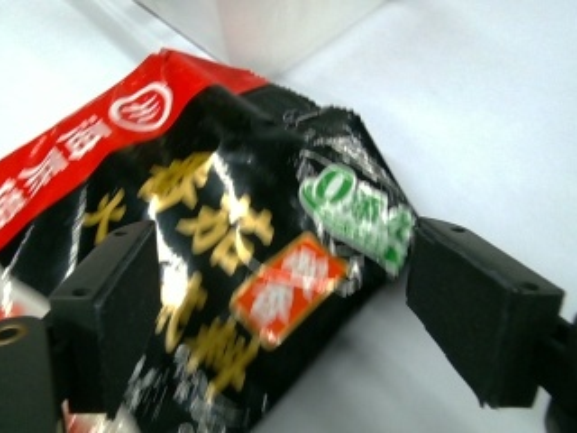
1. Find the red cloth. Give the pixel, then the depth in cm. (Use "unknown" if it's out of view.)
unknown
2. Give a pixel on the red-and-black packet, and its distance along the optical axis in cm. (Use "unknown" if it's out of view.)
231,262, 11.6 cm
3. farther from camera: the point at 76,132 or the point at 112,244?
point at 76,132
